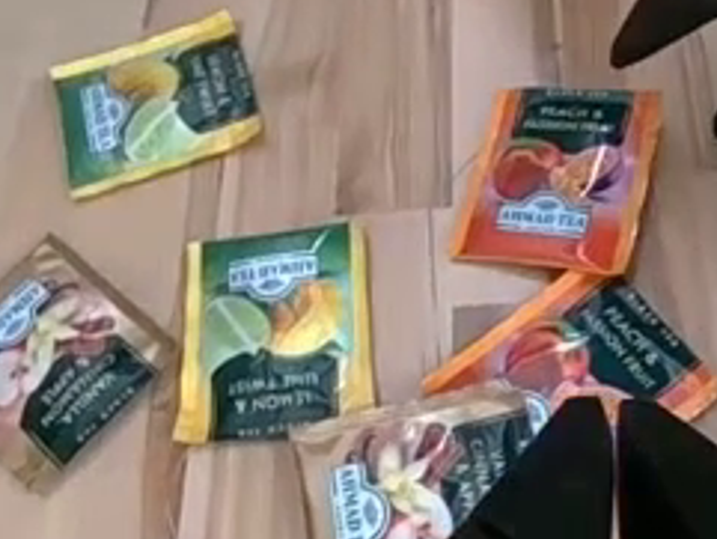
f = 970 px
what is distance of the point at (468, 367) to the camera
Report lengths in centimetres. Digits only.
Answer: 32
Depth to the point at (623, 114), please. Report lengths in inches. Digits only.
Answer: 13
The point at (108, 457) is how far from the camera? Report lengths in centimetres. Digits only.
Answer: 34
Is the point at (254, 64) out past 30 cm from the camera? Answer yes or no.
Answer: yes
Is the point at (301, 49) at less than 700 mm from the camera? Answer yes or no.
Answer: yes
